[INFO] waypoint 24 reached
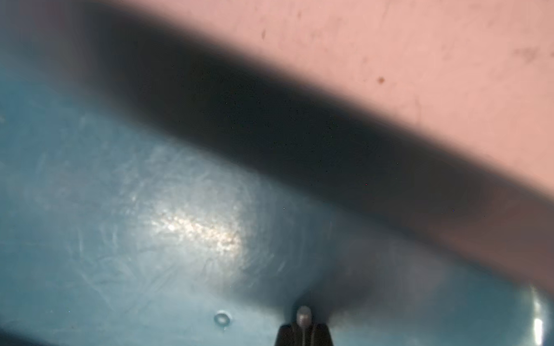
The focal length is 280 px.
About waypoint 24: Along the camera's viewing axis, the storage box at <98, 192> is 9 cm out.
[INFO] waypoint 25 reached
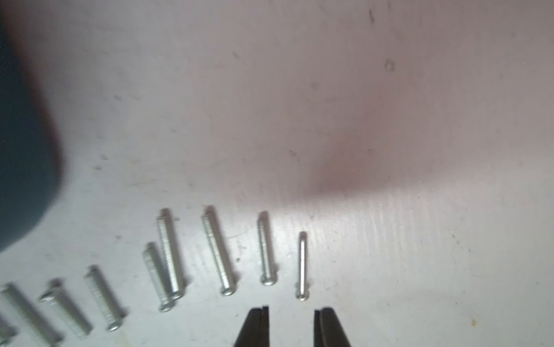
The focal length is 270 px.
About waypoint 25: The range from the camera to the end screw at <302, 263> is 15 cm.
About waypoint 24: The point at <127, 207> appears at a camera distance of 10 cm.
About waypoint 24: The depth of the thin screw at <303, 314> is 10 cm.
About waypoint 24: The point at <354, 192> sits 8 cm from the camera.
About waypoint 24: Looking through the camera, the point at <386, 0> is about 7 cm away.
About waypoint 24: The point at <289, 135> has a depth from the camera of 8 cm.
